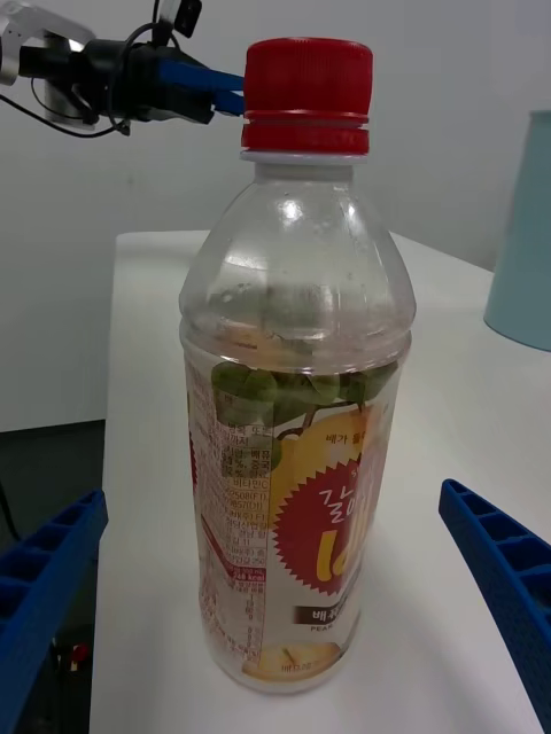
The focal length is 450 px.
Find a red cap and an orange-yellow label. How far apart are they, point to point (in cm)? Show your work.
Red cap: at (309, 92), depth ≈ 9.7 cm
Orange-yellow label: at (304, 516), depth ≈ 13.0 cm
Gap in the image plane ≈ 10.3 cm
Depth gap = 13.0 − 9.7 = 3.3 cm
Total distance = √(gap in the image plane² + depth gap²) = √(10.3² + 3.3²) = 10.8 cm
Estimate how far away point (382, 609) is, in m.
0.204
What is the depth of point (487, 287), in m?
0.669
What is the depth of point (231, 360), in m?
0.111
